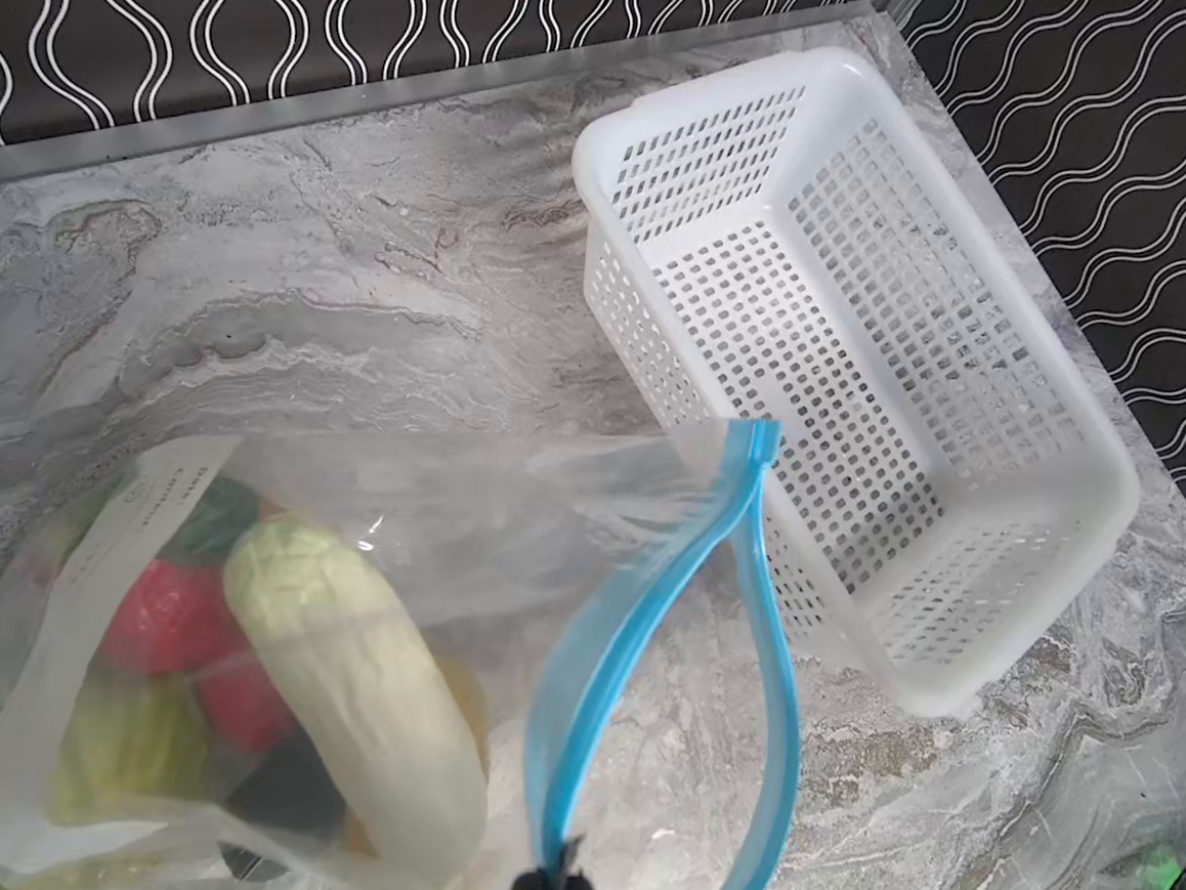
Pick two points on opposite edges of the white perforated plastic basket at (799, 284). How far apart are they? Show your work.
Real size ≈ 35.6 cm
Edge pixels: (682, 85), (1022, 651)
Apparent size = √((1022 − 682)² + (651 − 85)²) = 660 px
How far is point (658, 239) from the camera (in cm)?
48.6
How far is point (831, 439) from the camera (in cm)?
50.1
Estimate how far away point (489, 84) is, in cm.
51.4
